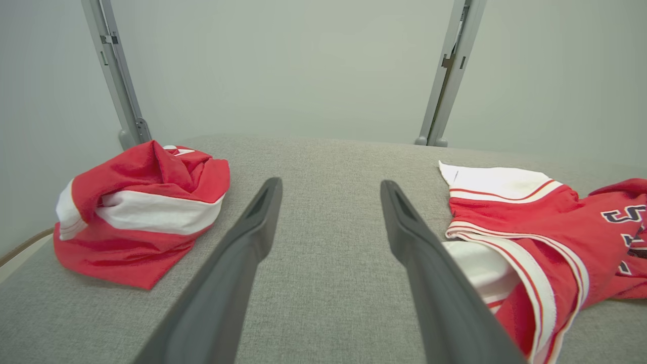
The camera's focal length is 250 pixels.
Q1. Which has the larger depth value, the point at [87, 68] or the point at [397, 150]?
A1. The point at [87, 68].

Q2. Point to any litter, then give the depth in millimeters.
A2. I can't tell, because I don't see any litter.

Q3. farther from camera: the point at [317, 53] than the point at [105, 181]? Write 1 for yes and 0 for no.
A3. 1

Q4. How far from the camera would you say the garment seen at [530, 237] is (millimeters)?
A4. 215 millimeters.

